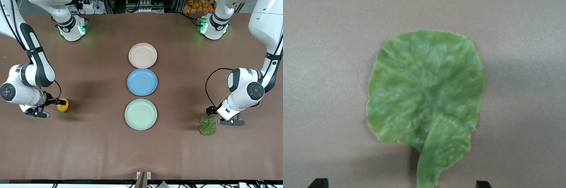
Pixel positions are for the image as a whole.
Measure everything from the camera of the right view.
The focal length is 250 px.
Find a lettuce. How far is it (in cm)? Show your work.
Position in the image: (425, 95)
Endpoints: (367, 100), (478, 120)
Size in the image = sqrt((478 - 367)^2 + (120 - 100)^2) = 113 px
Physical size: about 10.4 cm
Depth = focal length * physical size / size in the image = 250 * 10.4 / 113 = 23.0 cm
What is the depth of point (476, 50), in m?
0.232
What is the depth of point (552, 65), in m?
0.235
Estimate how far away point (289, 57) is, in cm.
22.5
